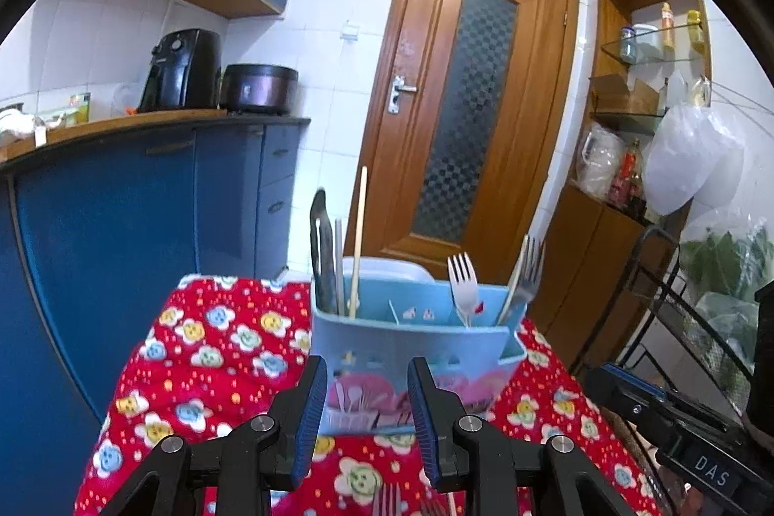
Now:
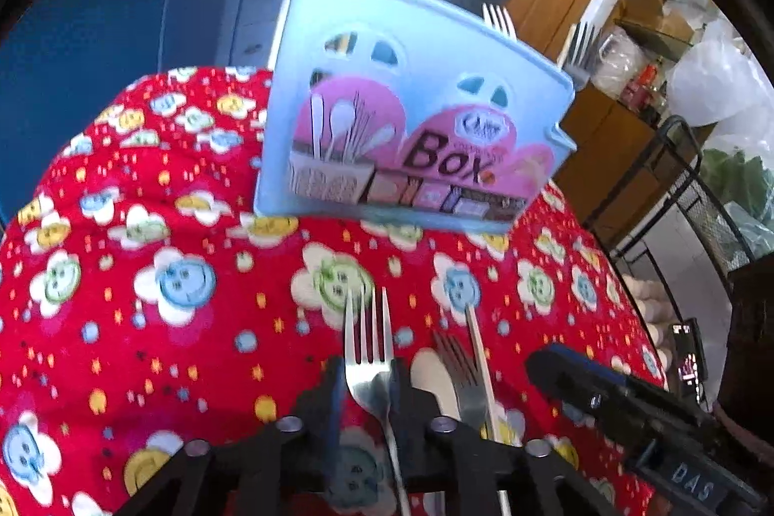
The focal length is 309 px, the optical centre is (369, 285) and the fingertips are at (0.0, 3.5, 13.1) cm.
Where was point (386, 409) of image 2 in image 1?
out of view
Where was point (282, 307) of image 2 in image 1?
[329, 495]
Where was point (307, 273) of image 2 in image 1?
[342, 476]
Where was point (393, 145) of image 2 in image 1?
[388, 401]
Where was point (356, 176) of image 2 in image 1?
[368, 416]
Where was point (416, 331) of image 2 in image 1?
[410, 502]
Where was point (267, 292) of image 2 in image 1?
[320, 487]
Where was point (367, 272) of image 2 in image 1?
[378, 472]
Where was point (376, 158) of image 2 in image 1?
[379, 407]
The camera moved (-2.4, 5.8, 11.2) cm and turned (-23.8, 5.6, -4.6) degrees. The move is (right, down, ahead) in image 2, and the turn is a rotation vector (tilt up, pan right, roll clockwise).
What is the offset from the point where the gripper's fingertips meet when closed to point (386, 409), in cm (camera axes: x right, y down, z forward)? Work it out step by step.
Match in image 1: out of view, so can't triangulate
Depth by eye ≈ 12.0 cm
Right of the camera ≈ 0.7 cm
Down from the camera ≈ 5.1 cm
Offset = (right, down, depth) - fingertips = (0.7, 5.1, 12.0) - (0.0, 3.5, 13.1) = (0.7, 1.6, -1.1) cm
Between the fingers? maybe
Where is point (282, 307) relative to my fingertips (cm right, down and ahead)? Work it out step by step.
Match in image 1: (329, 495)
Lens distortion: too large to triangulate
Depth by eye ≈ 13.2 cm
Right of the camera = (x - centre x) * depth / focal length = (282 - 369) * 13.2 / 309 = -3.7 cm
Down from the camera = (y - centre y) * depth / focal length = (307 - 285) * 13.2 / 309 = 0.9 cm
Offset = (right, down, depth) - fingertips = (-3.7, 0.9, 13.2) - (0.0, 3.5, 13.1) = (-3.7, -2.6, 0.1) cm
Between the fingers? no
